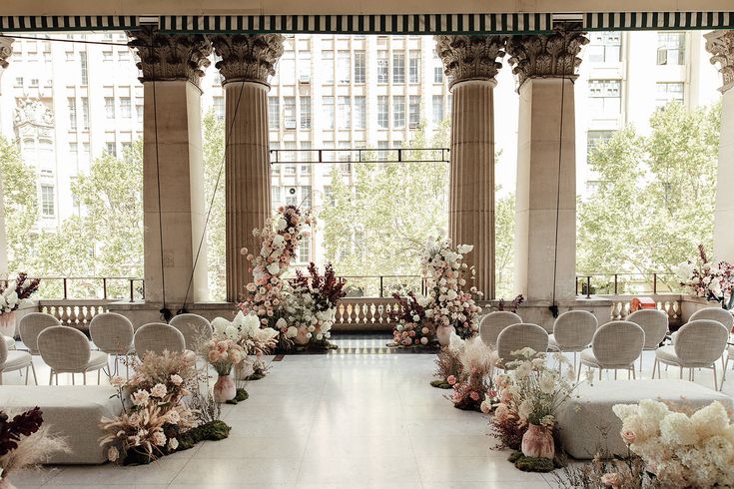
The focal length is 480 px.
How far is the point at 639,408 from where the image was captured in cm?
272

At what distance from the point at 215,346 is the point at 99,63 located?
117 feet

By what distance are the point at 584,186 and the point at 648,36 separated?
372 inches

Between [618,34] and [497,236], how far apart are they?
52.3ft

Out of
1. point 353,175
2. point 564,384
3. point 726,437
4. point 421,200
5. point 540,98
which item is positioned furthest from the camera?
point 353,175

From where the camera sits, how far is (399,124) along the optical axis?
36.1 meters

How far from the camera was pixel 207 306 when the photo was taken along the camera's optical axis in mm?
9922

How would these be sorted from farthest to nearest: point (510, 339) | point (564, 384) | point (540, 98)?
point (540, 98) > point (510, 339) > point (564, 384)

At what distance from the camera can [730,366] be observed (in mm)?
7922

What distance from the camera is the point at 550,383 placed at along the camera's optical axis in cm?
404

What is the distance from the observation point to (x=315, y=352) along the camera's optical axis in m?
8.76

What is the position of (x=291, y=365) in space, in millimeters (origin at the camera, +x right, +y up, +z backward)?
(-1237, -1978, -7863)

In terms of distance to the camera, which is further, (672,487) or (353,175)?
(353,175)

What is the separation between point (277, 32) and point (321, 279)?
4321mm

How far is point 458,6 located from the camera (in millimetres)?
7543

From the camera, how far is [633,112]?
2927 cm

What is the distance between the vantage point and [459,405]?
18.6 ft

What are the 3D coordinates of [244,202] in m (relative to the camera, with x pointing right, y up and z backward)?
(-2.59, 0.89, -10.16)

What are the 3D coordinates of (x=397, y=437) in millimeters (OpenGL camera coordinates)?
(308, -1923, -4801)

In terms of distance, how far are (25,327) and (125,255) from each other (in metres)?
20.4

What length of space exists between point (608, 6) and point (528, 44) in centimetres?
215

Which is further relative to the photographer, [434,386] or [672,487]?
[434,386]
